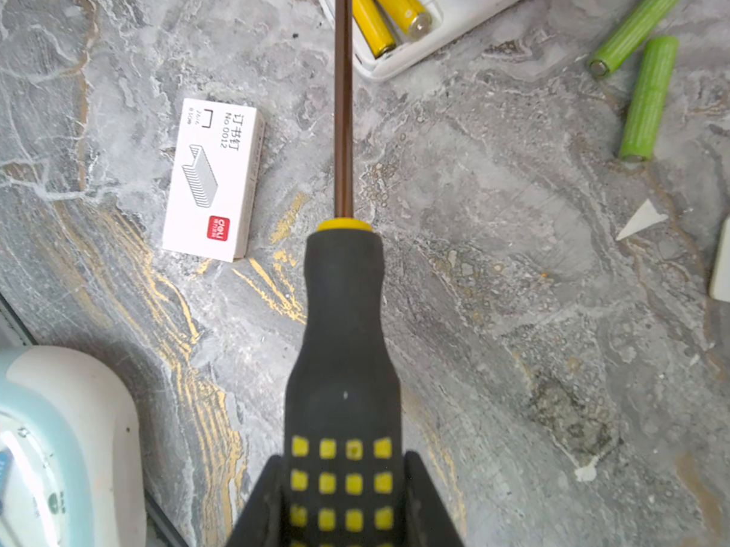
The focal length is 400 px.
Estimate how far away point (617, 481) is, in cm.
15.5
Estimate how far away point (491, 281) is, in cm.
16.1
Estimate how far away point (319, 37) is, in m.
0.17
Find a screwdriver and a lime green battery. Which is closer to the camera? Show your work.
Screwdriver: at (341, 532), depth ≈ 6.6 cm
Lime green battery: at (641, 126), depth ≈ 14.9 cm
Compare the depths: 6.6 < 14.9
Closer to the camera: screwdriver
